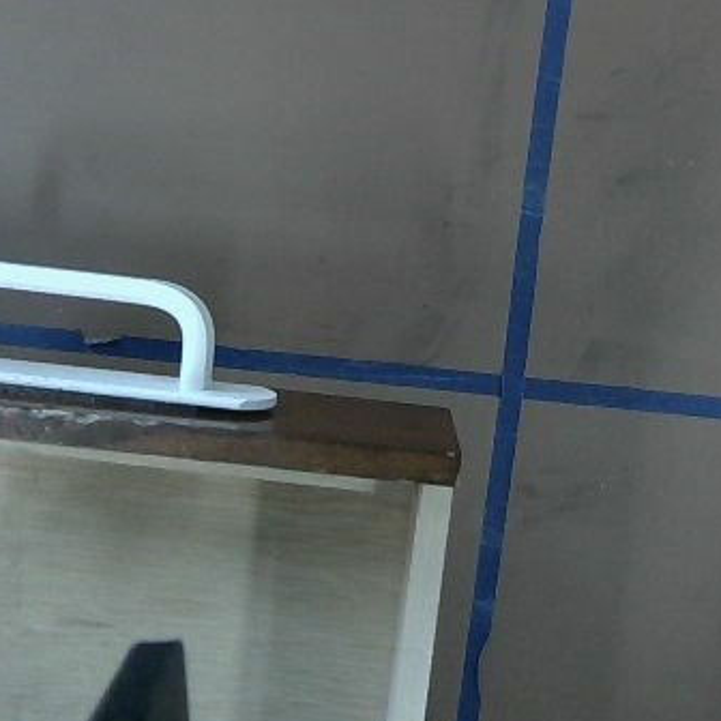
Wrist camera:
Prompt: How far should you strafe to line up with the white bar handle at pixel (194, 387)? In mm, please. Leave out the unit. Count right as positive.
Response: -76

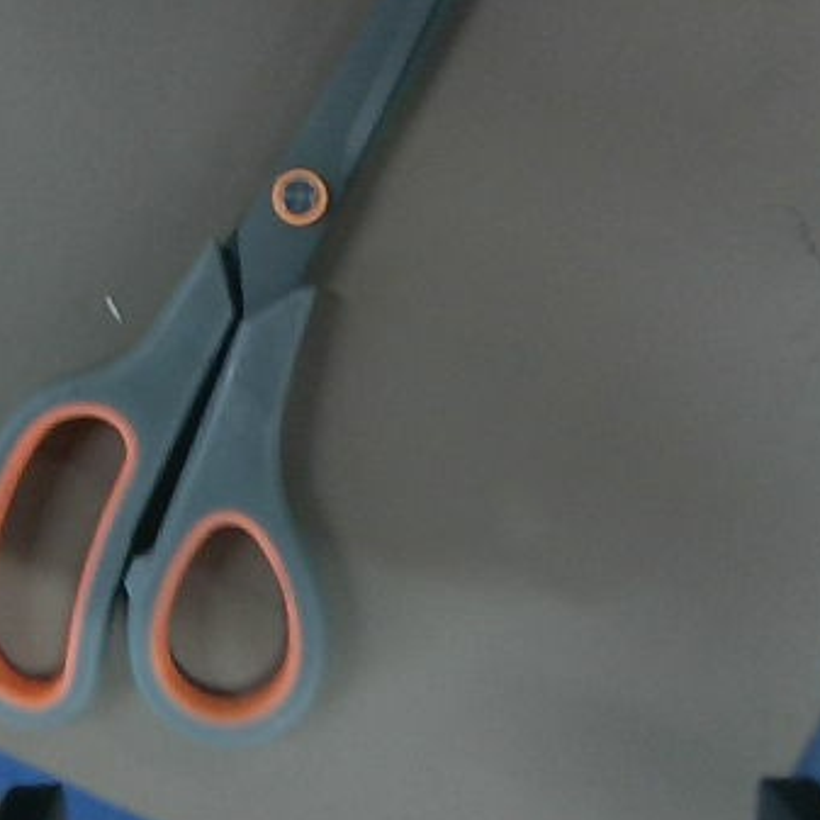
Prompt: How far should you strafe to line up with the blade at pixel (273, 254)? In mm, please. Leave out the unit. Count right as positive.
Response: -21

